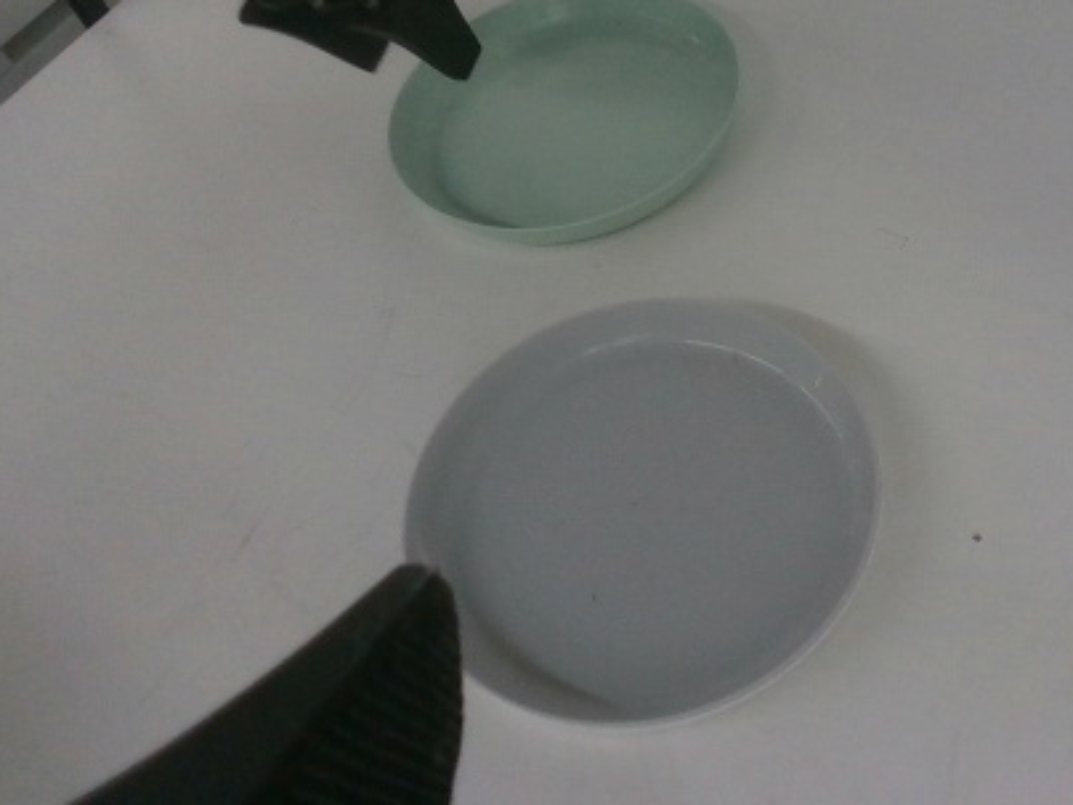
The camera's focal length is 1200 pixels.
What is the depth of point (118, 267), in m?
0.623
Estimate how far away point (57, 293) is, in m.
0.617
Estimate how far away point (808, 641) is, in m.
0.411
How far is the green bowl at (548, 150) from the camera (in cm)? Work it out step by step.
Actual span ≈ 18.2 cm
Opposite edges: (400, 170), (735, 58)
Span in the image = √((735 - 400)² + (170 - 58)²) = 353 px
Depth = focal length · actual span / span in the image = 1200 · 18.2 / 353 = 61.9 cm
